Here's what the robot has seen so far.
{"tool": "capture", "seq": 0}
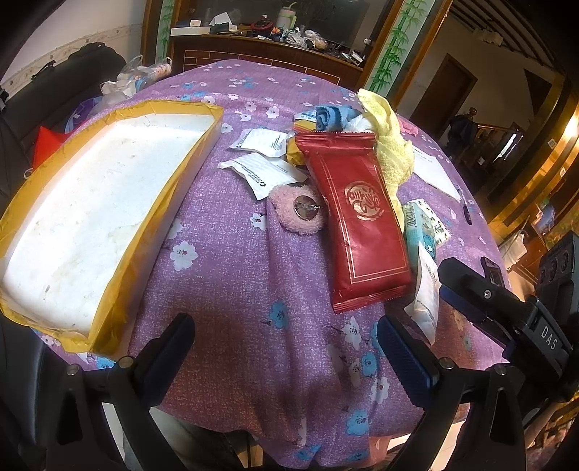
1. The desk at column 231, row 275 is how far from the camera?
16.6 centimeters
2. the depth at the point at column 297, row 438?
10.6 centimeters
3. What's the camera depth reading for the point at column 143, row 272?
12.3 centimeters
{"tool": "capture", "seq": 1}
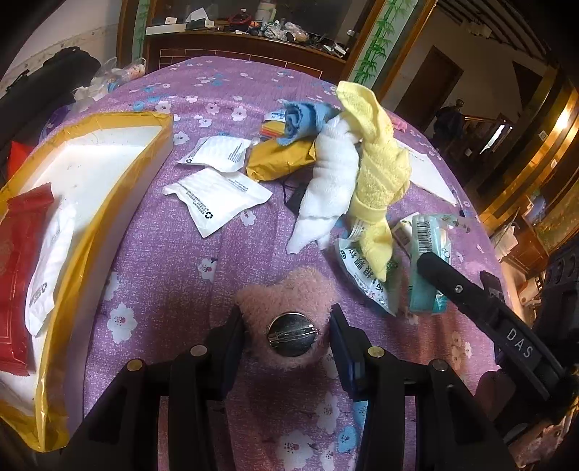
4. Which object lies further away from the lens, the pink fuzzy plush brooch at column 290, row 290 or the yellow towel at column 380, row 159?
the yellow towel
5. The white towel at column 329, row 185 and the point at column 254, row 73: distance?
52.6 centimeters
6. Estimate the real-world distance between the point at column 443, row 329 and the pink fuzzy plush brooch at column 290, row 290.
19.1 centimeters
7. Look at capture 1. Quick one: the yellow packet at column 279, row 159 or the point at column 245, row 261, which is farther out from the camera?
the yellow packet at column 279, row 159
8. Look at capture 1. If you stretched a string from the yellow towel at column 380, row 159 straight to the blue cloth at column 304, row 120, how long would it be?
7.2 centimeters
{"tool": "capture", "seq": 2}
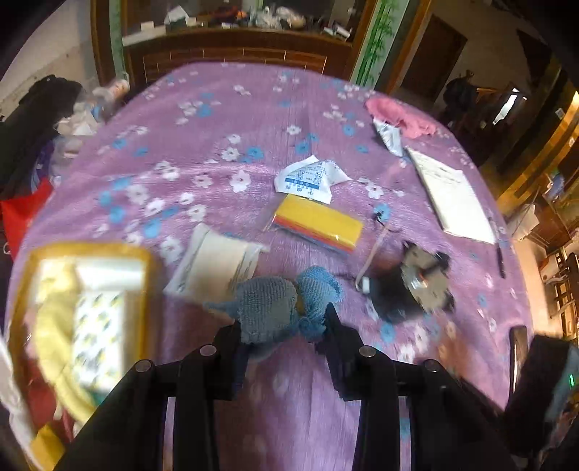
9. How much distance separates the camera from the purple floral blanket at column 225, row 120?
30.2 centimeters
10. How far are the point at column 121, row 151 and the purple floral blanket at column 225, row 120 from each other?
17.1 centimeters
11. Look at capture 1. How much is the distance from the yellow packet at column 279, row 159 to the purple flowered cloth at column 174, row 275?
13.4 centimeters
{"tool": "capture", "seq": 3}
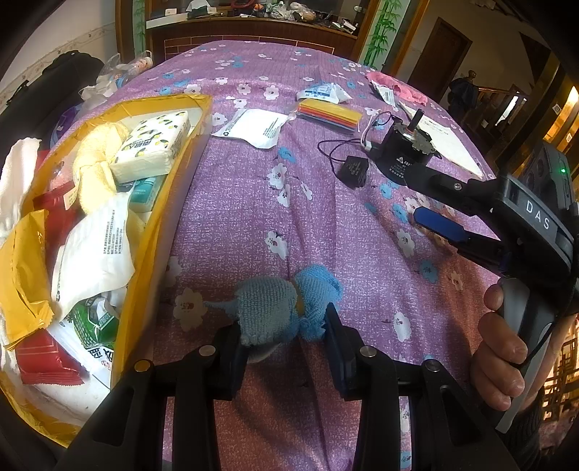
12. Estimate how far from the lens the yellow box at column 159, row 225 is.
9.9 centimeters
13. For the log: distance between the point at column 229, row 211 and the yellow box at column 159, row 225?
7.5 centimeters
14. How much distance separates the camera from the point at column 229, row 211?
16.9 centimeters
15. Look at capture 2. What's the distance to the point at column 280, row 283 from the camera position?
11.7 centimeters
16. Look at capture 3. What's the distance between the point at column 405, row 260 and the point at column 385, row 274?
3.5 centimeters
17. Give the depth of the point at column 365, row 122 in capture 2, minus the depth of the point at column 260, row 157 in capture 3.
17.2 centimeters
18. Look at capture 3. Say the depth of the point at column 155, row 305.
10.9 centimeters
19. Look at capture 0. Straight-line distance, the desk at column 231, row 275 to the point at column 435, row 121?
516.3 centimeters
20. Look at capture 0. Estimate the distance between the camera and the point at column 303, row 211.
19.8 centimeters
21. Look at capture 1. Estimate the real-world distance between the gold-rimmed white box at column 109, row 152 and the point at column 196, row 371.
26.5 centimeters
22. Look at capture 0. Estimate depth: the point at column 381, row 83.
105.2 centimeters
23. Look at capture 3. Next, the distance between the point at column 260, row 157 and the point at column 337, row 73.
42.6 centimeters
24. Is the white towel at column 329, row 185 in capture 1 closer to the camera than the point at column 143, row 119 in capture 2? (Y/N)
Y
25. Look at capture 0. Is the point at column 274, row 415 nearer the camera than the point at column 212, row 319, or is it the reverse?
the point at column 274, row 415
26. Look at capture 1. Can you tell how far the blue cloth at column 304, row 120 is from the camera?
16.6 centimeters
